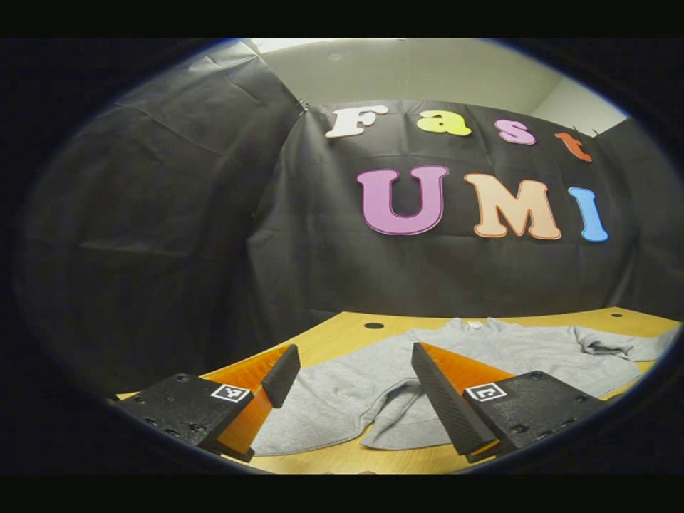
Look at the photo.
Prompt: Is it the spot at pixel (411, 224) or the spot at pixel (205, 188) that's farther from the camera?
Response: The spot at pixel (411, 224) lies farther out.

Prompt: From the camera, how far is the spot at pixel (189, 357), in inches?
Response: Around 20.9 inches.

Prompt: How far into the scene is the spot at pixel (382, 311), counting from the camera, in inches?
Response: Maybe 29.1 inches.

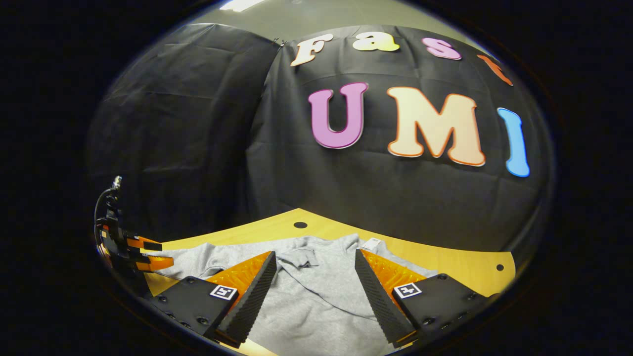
Prompt: From the camera, how far is the collar tag at (372, 243), in inches?
Response: Around 19.0 inches.

Prompt: How far into the scene is the spot at pixel (271, 125), counting from the camera, in inches?
Response: Maybe 33.1 inches.

